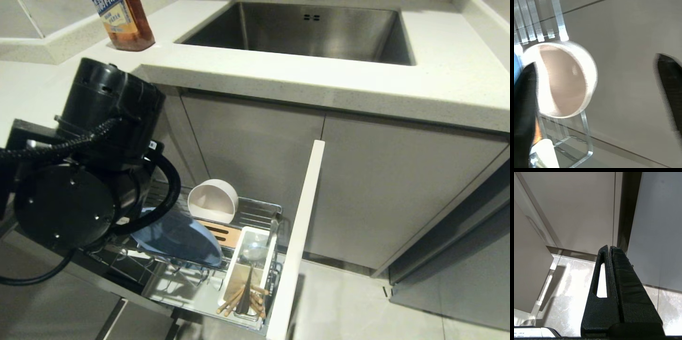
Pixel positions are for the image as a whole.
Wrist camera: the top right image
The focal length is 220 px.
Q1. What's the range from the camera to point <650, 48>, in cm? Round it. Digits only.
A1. 36

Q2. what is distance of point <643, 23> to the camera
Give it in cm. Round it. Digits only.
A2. 35

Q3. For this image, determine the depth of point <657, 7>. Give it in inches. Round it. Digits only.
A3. 13

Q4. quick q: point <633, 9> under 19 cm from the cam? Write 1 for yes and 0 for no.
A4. 0

